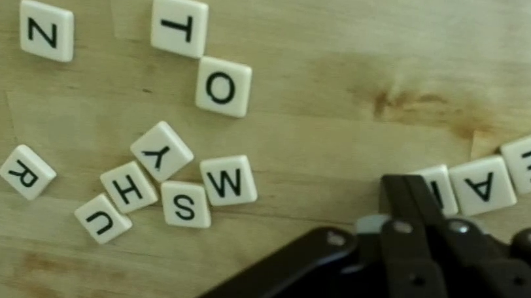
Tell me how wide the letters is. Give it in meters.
0.019 m

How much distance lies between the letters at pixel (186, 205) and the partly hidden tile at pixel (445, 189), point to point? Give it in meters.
0.100 m

